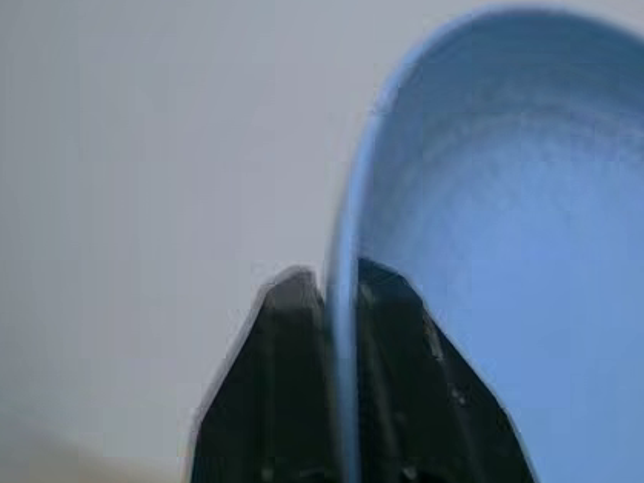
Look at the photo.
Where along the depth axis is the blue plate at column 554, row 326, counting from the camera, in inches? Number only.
5.6

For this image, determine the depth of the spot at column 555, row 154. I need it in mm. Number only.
158

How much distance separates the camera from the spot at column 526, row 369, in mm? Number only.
130

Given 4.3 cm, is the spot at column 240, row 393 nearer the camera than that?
No

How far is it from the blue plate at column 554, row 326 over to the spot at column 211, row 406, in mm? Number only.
99

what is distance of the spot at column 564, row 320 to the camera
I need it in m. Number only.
0.144

